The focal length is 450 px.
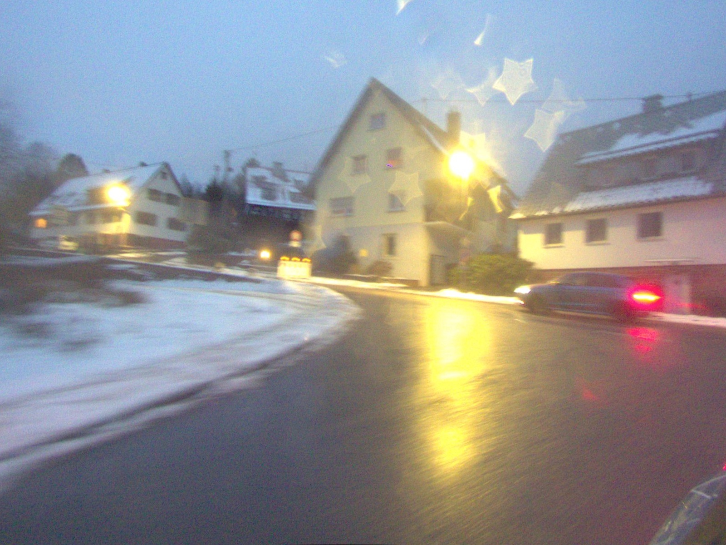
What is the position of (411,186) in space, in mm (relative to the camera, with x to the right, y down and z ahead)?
(3048, -5216, 28704)

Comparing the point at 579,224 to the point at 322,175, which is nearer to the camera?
the point at 579,224

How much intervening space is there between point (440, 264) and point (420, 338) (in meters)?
21.3

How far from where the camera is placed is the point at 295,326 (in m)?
8.05

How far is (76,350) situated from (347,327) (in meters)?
5.16

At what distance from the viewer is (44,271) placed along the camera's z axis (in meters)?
7.00

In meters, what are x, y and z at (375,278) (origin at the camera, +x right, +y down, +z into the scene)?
(0.75, 0.32, 27.14)

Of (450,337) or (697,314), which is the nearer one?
(450,337)

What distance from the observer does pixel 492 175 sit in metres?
34.1

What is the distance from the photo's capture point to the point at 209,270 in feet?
70.4

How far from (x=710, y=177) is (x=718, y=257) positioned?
290 centimetres

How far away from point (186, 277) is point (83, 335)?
17820 millimetres

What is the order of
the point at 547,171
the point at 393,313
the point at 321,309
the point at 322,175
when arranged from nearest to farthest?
the point at 321,309 < the point at 393,313 < the point at 547,171 < the point at 322,175

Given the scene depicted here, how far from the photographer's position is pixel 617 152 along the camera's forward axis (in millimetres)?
20411

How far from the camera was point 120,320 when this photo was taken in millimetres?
6973

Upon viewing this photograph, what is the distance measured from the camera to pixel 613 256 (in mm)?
20032

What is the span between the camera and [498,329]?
988cm

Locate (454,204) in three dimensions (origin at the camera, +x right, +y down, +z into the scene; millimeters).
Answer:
(6442, -4651, 32048)

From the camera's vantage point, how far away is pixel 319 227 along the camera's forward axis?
3283 centimetres

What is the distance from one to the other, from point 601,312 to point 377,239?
700 inches

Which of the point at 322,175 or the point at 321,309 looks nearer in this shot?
the point at 321,309

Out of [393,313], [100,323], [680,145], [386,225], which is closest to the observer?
[100,323]

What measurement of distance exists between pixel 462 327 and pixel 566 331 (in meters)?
2.23
